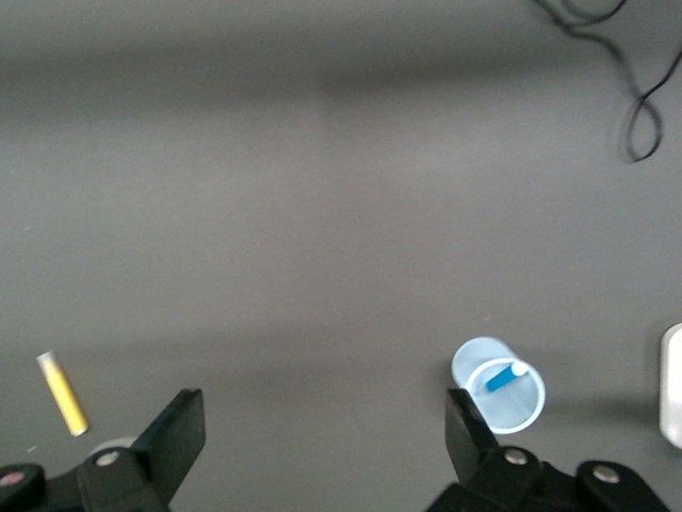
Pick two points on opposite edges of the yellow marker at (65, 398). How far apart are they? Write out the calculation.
Actual span: about 13.2 cm
Edges: (44, 354), (82, 433)
Span in the image = sqrt((82 - 44)^2 + (433 - 354)^2) = 88 px
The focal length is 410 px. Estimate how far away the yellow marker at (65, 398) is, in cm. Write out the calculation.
Distance from the camera = focal length * actual span / span in the image = 410 * 13.2 / 88 = 61.5 cm
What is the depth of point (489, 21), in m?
0.505
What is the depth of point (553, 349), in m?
0.552
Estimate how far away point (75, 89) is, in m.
0.555
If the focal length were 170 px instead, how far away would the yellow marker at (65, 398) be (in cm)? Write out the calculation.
Distance from the camera = focal length * actual span / span in the image = 170 * 13.2 / 88 = 25.5 cm
